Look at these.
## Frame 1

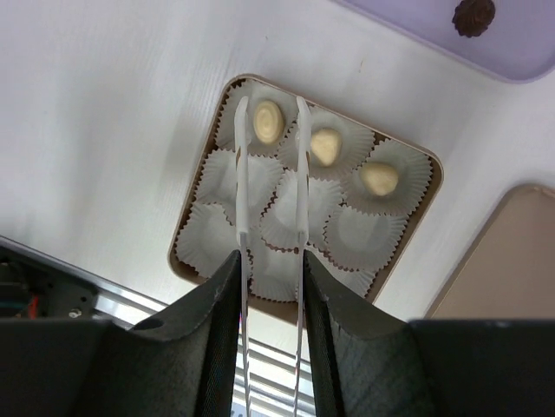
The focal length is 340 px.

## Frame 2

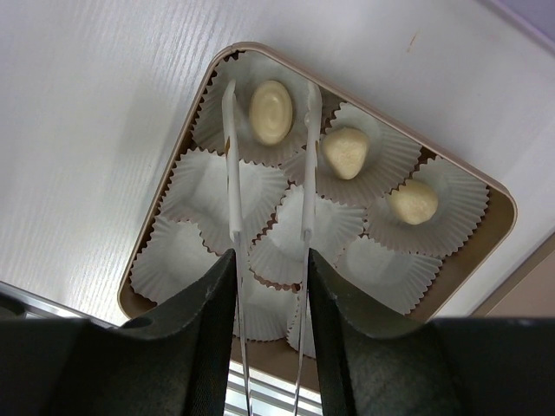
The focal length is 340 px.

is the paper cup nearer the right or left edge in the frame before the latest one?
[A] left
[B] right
B
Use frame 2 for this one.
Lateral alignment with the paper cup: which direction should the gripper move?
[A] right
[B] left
A
